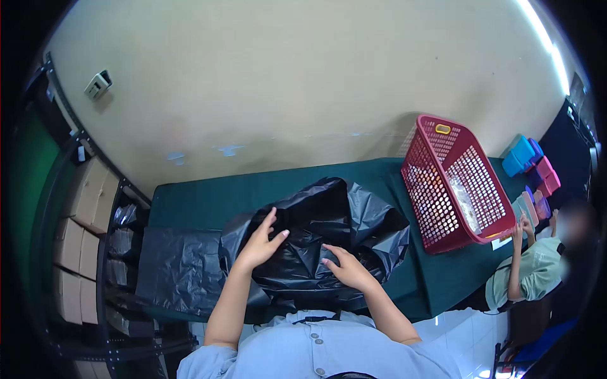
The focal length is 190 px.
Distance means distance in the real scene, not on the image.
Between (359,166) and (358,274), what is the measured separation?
610 millimetres

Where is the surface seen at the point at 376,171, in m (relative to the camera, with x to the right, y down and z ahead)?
(0.339, -0.102, 0.895)

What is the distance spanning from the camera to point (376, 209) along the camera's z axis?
53.9 cm

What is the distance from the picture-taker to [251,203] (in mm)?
807

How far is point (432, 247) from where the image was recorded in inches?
24.81

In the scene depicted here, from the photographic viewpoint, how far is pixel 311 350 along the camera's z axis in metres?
0.226

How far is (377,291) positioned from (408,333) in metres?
0.154

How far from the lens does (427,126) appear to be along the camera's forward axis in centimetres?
71.2

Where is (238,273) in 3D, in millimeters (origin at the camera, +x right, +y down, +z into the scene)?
(-137, 162, 347)

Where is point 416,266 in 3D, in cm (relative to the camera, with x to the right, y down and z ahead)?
(46.0, 30.8, 67.5)

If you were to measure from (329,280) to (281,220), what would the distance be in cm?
27.6

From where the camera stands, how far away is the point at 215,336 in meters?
0.297

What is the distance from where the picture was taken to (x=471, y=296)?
0.642 metres

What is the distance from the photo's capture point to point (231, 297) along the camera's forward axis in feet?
1.090

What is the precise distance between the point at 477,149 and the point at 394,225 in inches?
26.92

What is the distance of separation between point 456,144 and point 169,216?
1482mm

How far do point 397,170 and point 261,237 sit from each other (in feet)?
2.487

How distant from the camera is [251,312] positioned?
1.879 feet
